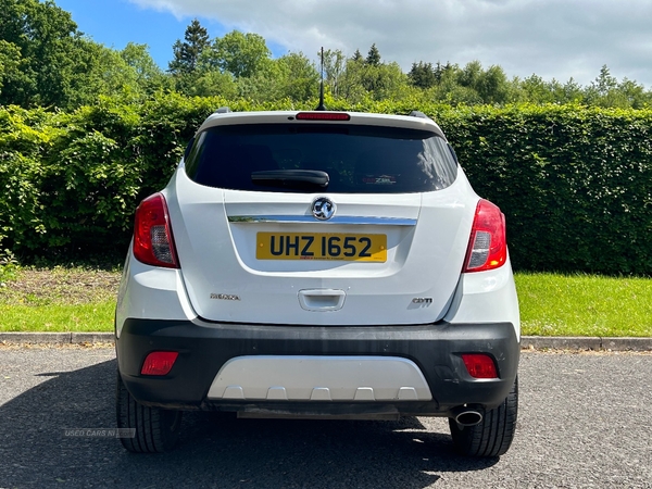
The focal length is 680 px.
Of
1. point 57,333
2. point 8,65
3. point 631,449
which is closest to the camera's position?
point 631,449

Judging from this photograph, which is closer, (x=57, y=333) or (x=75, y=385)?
(x=75, y=385)

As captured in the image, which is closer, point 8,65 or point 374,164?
point 374,164

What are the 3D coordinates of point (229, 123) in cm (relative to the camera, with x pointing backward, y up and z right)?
(-349, 62, -49)

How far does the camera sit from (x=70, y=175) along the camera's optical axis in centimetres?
1088

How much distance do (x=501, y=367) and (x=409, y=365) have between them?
1.51ft

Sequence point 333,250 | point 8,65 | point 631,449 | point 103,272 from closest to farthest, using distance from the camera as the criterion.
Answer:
point 333,250
point 631,449
point 103,272
point 8,65

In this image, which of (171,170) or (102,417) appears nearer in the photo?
(102,417)

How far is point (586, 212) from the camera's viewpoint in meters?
11.7

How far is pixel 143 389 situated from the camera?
10.2ft

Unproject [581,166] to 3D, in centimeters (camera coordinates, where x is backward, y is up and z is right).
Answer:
(-1162, 133, 438)

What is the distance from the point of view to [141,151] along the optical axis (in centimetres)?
1132

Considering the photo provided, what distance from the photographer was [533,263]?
38.9 ft

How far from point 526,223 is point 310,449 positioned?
871 centimetres

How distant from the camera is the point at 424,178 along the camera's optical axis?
10.9 ft

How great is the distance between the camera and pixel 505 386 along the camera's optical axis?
3.17 meters

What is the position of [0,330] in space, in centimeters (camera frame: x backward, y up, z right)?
(-712, -91, -341)

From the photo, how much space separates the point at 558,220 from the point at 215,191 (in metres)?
9.58

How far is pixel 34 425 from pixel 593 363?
16.3ft

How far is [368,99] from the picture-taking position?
12.4 m

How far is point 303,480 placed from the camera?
3420 mm

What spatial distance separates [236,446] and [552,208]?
9.05 meters

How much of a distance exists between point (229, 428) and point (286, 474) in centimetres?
88
